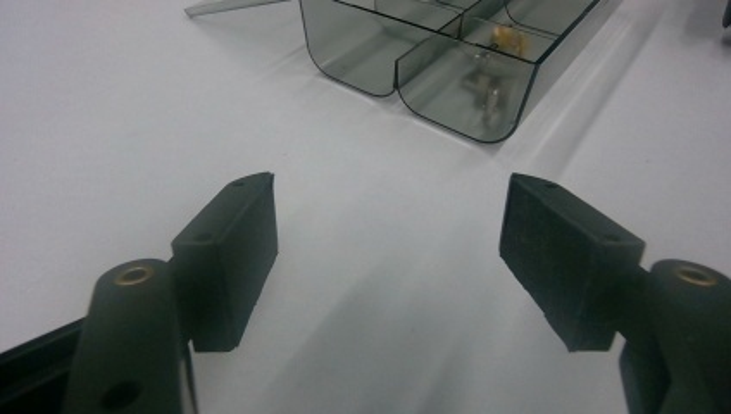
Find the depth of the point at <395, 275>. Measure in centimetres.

Approximately 12.9 cm.

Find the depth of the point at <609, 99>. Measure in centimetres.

Approximately 19.0 cm.

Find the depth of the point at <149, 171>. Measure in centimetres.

Approximately 16.7 cm.

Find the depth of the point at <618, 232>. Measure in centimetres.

Approximately 7.2 cm.

